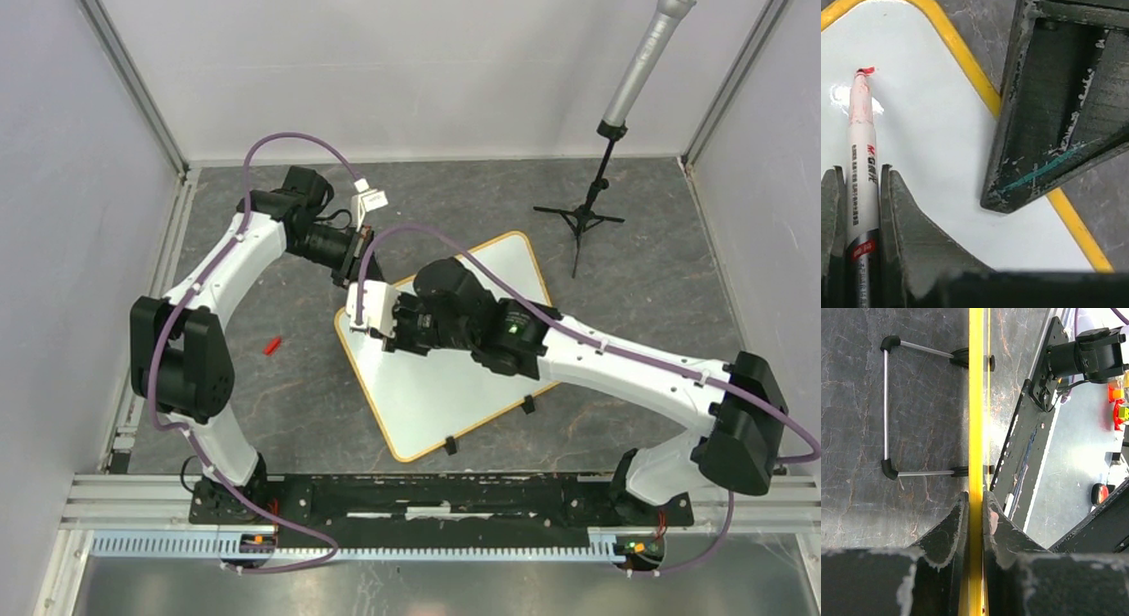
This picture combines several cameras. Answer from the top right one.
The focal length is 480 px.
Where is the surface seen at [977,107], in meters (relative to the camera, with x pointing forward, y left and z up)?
(0.191, 0.000, 0.018)

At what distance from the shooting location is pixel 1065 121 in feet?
0.562

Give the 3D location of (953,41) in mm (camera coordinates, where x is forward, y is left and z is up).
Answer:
(176, 8, 41)

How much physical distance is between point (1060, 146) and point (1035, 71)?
0.029m

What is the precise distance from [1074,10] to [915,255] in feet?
0.307

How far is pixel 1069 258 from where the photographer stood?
21.1 centimetres

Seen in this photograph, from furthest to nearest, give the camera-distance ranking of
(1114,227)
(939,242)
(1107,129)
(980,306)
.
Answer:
(1114,227) → (1107,129) → (939,242) → (980,306)

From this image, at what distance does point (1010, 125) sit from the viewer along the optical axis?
17.2cm

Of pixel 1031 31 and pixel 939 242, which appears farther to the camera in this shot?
pixel 1031 31

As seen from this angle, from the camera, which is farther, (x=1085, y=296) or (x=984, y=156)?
(x=984, y=156)

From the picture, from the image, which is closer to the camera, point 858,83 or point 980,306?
point 980,306

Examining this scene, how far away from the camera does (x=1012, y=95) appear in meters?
0.165

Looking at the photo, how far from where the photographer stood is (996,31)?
0.434m

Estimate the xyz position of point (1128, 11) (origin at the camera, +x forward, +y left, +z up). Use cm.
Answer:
(14.2, -4.1, 4.0)

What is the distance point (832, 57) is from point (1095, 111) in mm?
97

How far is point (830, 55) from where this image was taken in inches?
7.05

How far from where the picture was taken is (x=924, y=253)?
0.082m

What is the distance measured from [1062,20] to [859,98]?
0.070 metres

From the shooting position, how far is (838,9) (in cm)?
17.2

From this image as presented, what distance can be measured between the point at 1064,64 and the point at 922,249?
9.8cm

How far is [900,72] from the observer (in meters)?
0.184

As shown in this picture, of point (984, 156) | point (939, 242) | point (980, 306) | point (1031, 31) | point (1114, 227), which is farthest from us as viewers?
point (1114, 227)

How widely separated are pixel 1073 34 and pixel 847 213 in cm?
9.4
